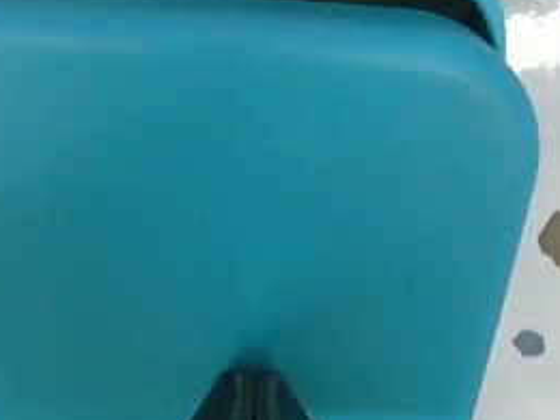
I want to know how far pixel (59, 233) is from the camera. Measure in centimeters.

13.1 centimeters

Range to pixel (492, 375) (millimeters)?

233 millimeters

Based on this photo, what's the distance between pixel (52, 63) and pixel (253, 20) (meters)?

0.028 meters

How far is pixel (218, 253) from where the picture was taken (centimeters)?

13.3 centimeters

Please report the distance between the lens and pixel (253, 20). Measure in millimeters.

119 millimeters

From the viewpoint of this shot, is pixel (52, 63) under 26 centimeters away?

yes

